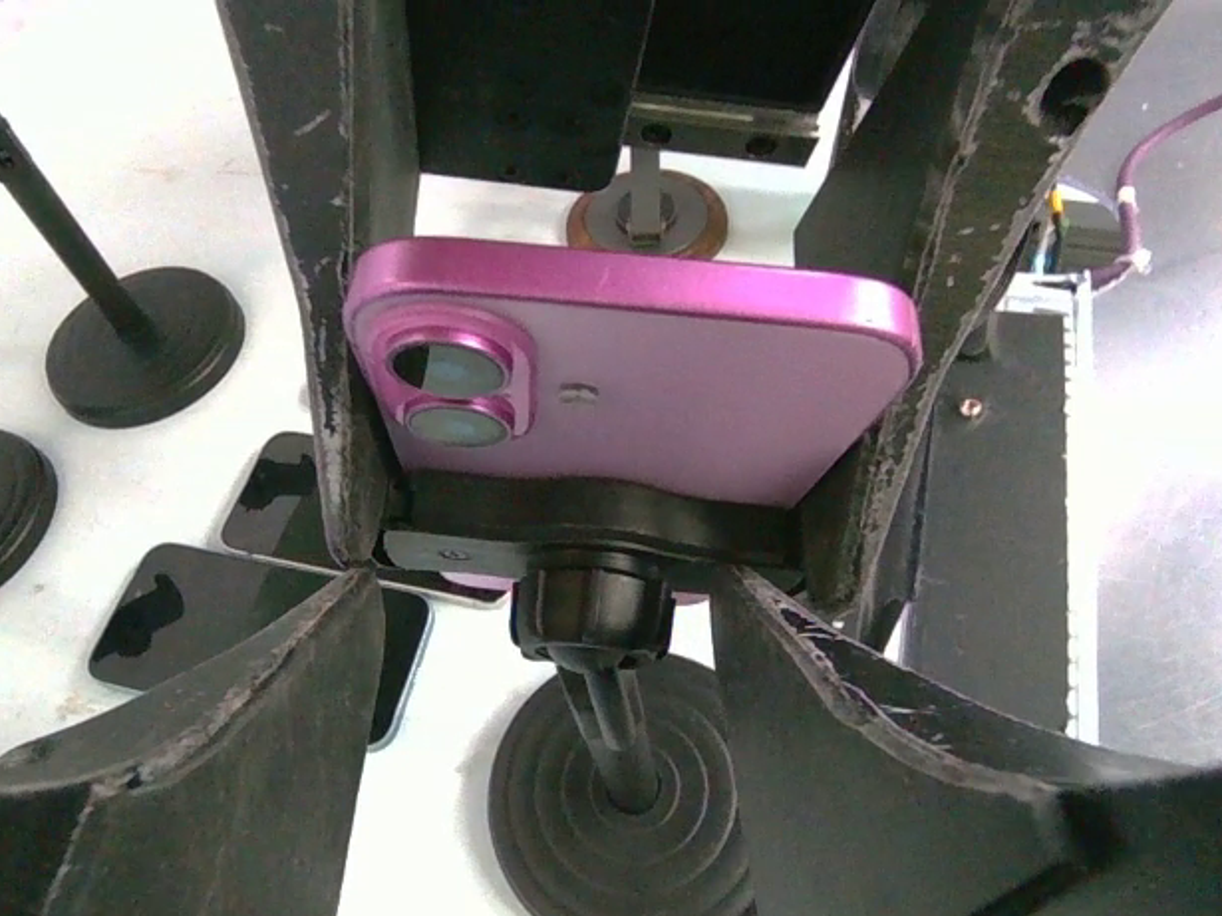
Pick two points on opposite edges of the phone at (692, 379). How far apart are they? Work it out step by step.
Actual span ~ 6.9 cm
Endpoints: (355, 348), (895, 398)
Span in pixels = sqrt((895 - 355)**2 + (398 - 348)**2) = 542 px
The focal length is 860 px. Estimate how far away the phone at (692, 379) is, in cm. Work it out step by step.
Depth = focal length * actual span / span in pixels = 860 * 6.9 / 542 = 10.9 cm
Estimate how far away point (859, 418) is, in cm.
11.6
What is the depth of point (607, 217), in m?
0.49
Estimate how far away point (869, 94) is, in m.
0.14
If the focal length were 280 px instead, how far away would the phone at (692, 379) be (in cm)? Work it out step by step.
Depth = focal length * actual span / span in pixels = 280 * 6.9 / 542 = 3.6 cm
